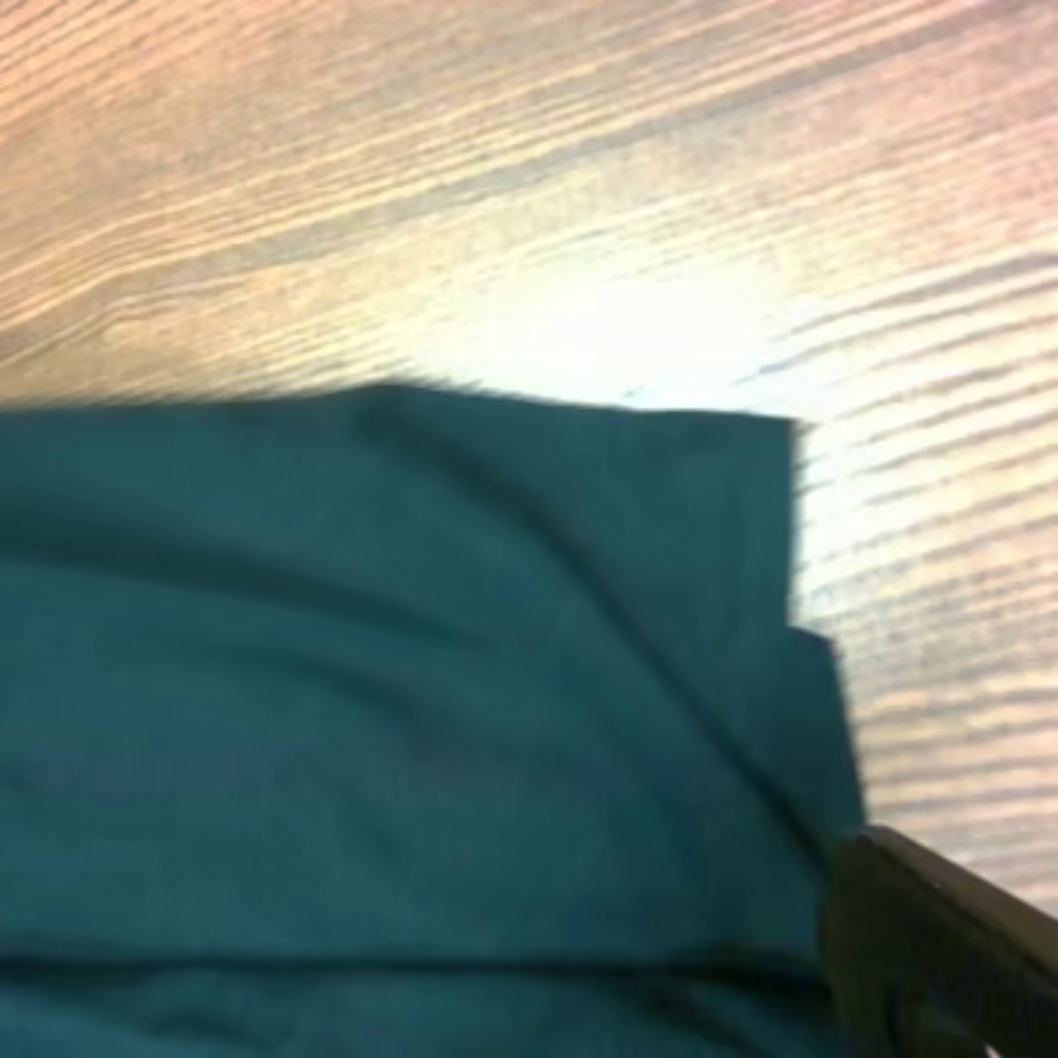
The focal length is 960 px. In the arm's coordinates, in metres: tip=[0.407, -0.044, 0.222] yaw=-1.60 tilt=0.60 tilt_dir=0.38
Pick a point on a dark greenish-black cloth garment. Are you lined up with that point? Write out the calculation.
Dark greenish-black cloth garment: at (354, 692)
Spot straight below the gripper: (584, 708)
Offset right in the image ≈ -0.081 m
Offset up in the image ≈ 0.004 m
Image right, in the arm's axes = (cos(yaw), sin(yaw)) = (cos(-1.60), sin(-1.60)) = (-0.029, -1.000)
Image up, in the arm's axes = (-sin(yaw), cos(yaw)) = (1.000, -0.029)
Move = offset right × image right + offset up × image up = -0.081 × (-0.029, -1.000) + 0.004 × (1.000, -0.029) = (0.006, 0.081) m
Goal = tip + move = (0.407, -0.044) + (0.006, 0.081) = (0.413, 0.037) m
Distance to move = √(0.006² + 0.081²) = 0.081 m
Lined up (within 0.02 m)? 0.081 ≥ 0.02, so no
